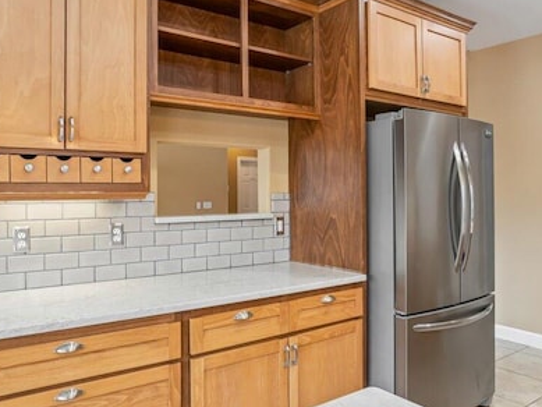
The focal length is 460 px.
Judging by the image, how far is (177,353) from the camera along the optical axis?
184cm

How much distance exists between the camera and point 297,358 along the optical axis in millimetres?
2219

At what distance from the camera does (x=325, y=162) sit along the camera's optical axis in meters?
2.73

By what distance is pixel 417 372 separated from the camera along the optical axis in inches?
97.2

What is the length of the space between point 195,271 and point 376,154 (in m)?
1.19

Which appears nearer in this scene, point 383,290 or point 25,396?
point 25,396

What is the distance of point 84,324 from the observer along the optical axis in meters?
1.60

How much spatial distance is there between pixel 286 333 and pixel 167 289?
589 mm

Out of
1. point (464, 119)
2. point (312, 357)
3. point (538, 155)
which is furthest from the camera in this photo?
point (538, 155)

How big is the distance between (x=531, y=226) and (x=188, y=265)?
3180 millimetres

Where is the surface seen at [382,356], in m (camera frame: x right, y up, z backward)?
(0.59, -0.81, -2.52)

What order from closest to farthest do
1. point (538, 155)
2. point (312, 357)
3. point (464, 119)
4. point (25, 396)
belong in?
point (25, 396) → point (312, 357) → point (464, 119) → point (538, 155)

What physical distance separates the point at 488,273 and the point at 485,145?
785 millimetres

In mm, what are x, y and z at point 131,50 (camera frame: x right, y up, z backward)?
(-631, 690, -2037)

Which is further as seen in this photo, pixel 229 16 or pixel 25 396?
pixel 229 16

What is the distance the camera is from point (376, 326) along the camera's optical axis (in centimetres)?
255

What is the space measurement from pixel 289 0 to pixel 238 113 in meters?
0.70

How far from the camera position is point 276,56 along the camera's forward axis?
2.65 meters

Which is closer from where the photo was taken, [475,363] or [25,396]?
[25,396]

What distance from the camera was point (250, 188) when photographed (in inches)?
140

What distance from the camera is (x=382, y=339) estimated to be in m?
2.52

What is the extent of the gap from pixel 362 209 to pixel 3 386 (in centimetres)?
181

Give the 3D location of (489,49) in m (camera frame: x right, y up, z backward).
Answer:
(2.04, 1.45, -4.41)
